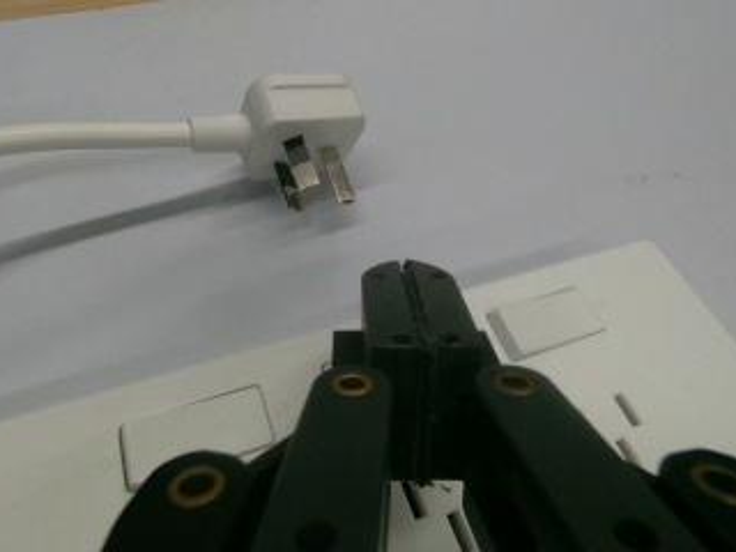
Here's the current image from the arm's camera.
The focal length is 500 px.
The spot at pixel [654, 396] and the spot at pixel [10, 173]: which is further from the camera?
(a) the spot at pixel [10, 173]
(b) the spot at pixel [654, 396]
a
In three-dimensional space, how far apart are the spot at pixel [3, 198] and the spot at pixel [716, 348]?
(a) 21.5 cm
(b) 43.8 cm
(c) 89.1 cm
a
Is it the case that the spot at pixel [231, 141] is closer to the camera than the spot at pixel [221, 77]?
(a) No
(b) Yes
b
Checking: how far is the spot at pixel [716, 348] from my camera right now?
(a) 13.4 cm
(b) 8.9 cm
a
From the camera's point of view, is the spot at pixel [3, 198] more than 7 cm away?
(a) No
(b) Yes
b
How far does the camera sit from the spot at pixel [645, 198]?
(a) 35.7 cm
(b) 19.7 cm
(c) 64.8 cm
b
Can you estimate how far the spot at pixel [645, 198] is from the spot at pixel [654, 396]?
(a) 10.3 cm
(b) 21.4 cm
a
